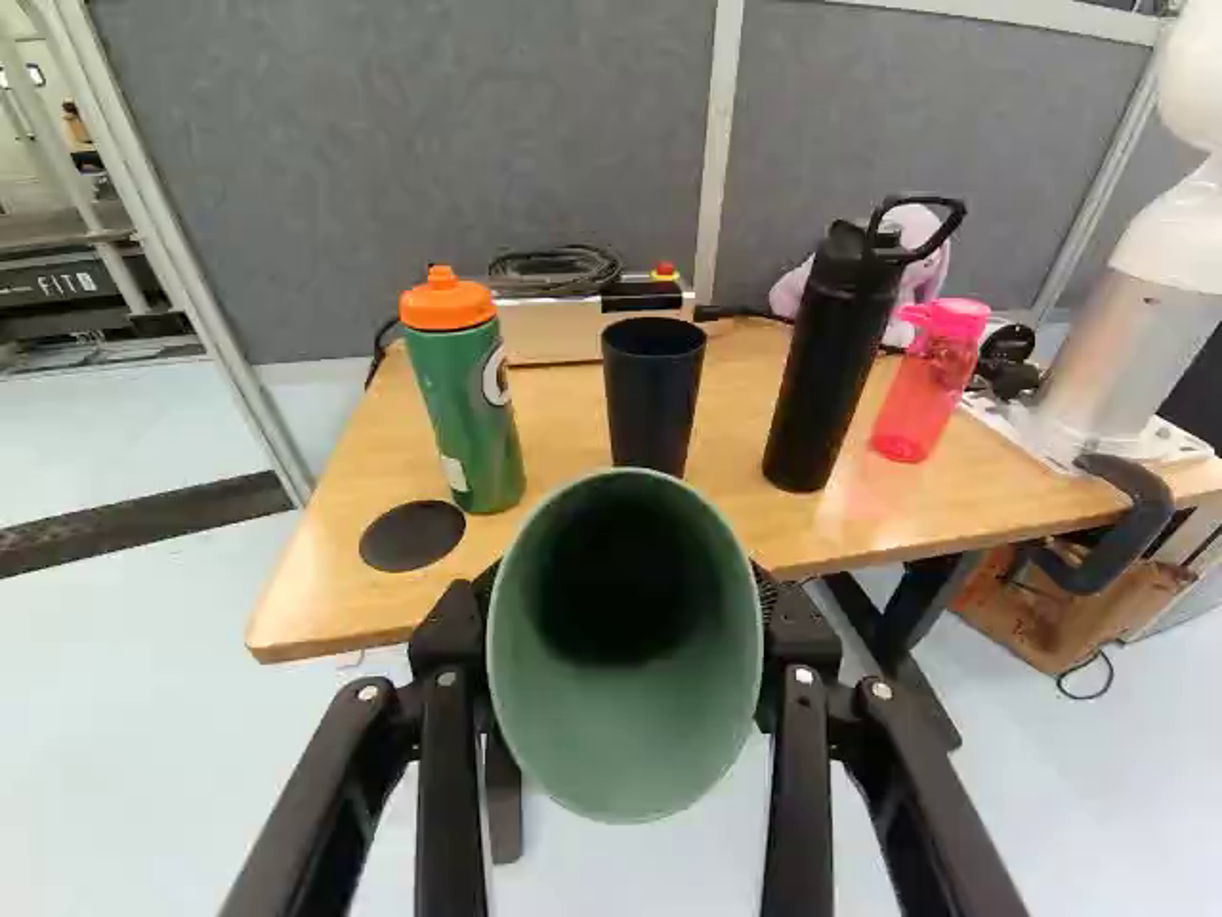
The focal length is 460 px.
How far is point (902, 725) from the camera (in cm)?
10.8
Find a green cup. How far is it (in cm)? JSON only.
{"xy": [631, 705], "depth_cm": 14.6}
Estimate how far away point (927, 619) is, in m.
0.943
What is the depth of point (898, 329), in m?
0.749
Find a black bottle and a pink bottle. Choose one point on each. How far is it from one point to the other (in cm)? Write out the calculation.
Black bottle: pixel (860, 266), depth ≈ 34.2 cm
Pink bottle: pixel (940, 362), depth ≈ 46.3 cm
Gap across the image ≈ 15.0 cm
Depth gap = 46.3 − 34.2 = 12.1 cm
Distance = √(gap across the image² + depth gap²) = √(15.0² + 12.1²) = 19.3 cm
